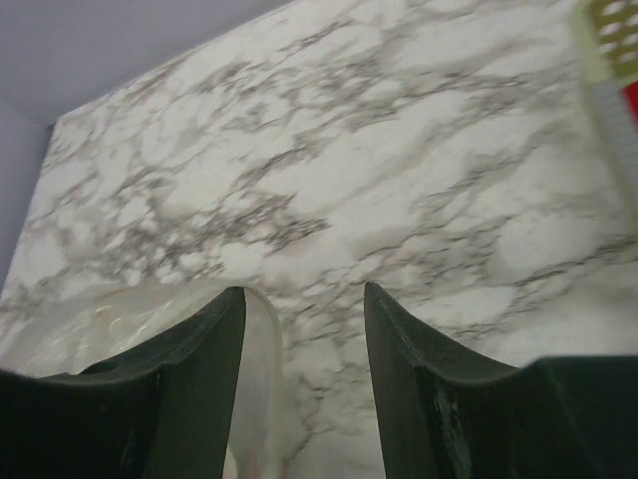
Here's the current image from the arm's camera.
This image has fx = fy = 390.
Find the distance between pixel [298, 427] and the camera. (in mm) 310 millimeters
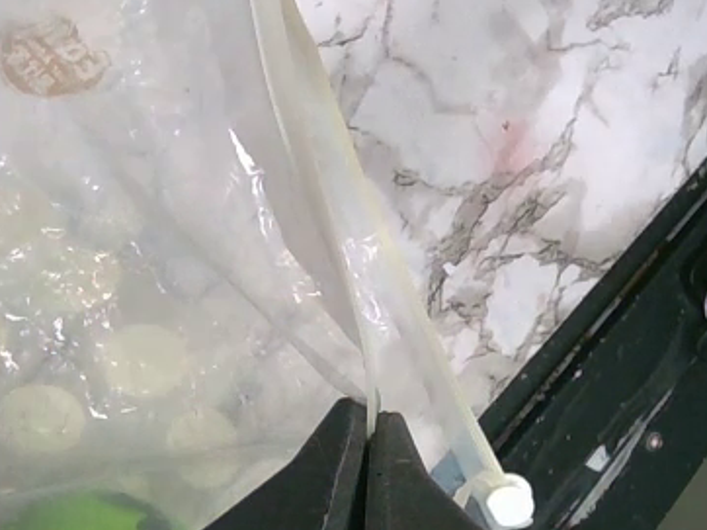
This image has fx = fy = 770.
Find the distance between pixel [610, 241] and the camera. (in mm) 439 millimeters
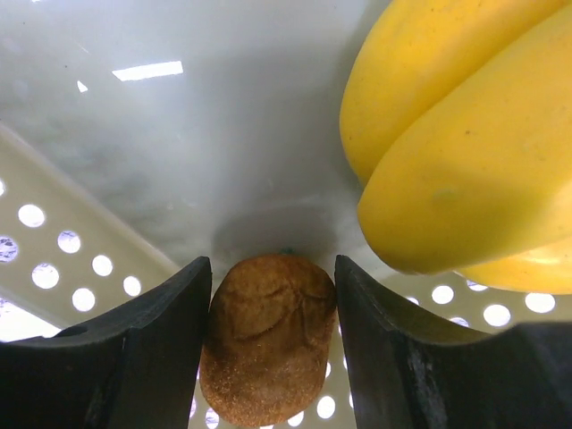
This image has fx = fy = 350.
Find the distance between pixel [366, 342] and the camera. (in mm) 90 millimeters
